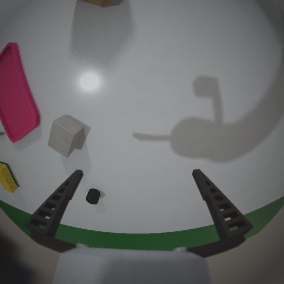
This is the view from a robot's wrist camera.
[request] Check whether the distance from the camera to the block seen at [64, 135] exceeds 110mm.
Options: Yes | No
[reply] Yes
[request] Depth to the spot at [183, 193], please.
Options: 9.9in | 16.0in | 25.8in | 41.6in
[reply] 9.9in
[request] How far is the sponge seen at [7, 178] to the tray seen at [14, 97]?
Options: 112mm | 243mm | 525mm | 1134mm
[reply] 243mm
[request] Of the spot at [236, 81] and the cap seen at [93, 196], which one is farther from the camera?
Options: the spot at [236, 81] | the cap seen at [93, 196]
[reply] the cap seen at [93, 196]
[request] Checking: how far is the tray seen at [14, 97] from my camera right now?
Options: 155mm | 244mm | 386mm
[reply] 155mm
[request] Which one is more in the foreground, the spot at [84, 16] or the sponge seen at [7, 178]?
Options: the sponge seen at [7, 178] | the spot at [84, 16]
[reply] the spot at [84, 16]
